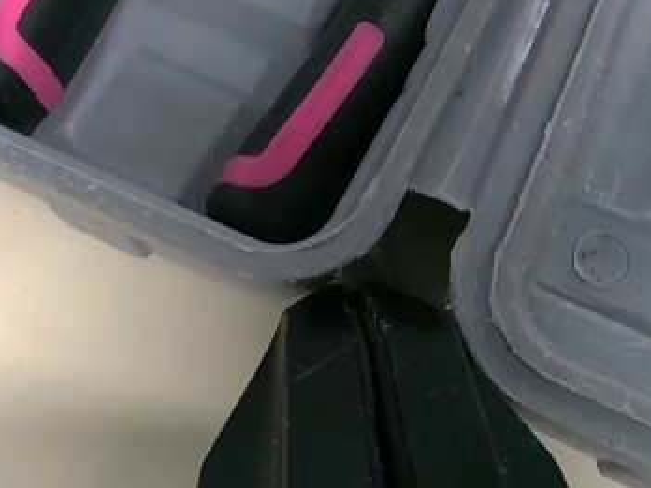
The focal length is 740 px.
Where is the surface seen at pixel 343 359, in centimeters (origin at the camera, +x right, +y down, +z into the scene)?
(0.2, 1.1, 7.3)

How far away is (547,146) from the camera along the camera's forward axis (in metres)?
0.088

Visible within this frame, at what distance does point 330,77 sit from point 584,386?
0.154 feet

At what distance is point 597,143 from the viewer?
0.100 metres

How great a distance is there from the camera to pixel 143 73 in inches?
4.05

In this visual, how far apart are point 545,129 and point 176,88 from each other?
50mm

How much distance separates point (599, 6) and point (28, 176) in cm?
7.4

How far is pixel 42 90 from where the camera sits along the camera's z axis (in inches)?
3.76

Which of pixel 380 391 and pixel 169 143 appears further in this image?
pixel 169 143

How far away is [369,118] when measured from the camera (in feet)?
0.305

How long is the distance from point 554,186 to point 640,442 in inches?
1.19

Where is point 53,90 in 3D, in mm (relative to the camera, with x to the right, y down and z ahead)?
(-37, -21, 97)

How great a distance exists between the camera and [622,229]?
9.7cm

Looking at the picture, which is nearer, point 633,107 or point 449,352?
point 449,352

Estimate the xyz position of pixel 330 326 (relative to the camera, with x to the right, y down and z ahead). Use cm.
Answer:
(0.0, 0.9, 7.9)

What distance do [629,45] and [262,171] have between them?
0.054 m

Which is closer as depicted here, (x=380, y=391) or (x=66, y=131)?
(x=380, y=391)

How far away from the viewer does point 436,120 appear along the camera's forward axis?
87 mm

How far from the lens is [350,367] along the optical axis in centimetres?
7.2

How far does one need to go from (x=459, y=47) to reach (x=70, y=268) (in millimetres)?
59

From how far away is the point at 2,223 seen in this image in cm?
10.1
